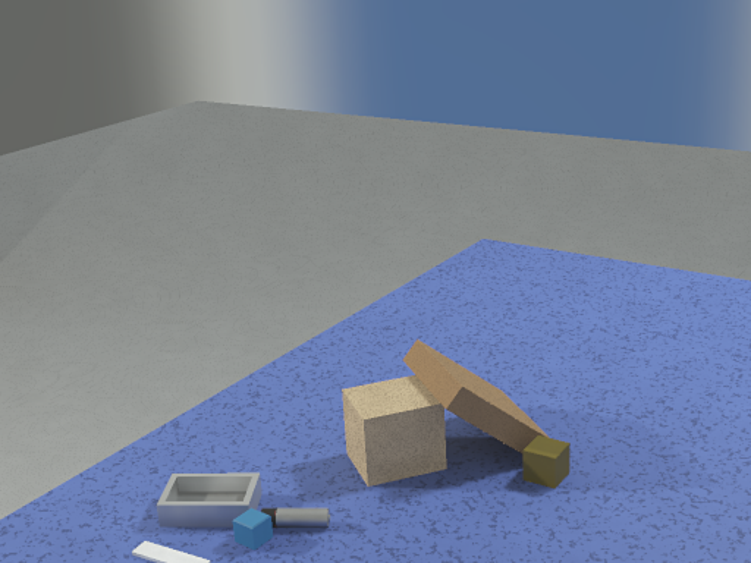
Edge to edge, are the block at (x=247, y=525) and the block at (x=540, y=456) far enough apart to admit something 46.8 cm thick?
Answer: no
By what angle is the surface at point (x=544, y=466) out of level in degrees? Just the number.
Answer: 90
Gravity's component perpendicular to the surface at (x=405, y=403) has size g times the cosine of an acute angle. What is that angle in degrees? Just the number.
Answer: 2
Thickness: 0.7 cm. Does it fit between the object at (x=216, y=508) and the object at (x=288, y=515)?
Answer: yes
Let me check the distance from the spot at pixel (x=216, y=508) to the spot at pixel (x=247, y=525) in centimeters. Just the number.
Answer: 5.2
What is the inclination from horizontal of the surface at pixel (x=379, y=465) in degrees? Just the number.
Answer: 90
